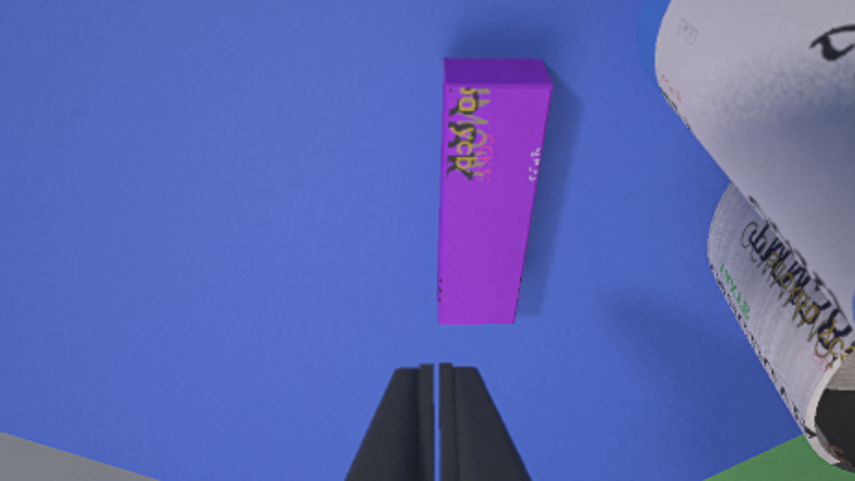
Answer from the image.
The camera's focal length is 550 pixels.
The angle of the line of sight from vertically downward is 39°.
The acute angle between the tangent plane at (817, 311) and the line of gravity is 0°.
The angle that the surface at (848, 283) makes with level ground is 89°.
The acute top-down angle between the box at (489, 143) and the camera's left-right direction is 89°.
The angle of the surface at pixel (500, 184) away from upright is 90°.
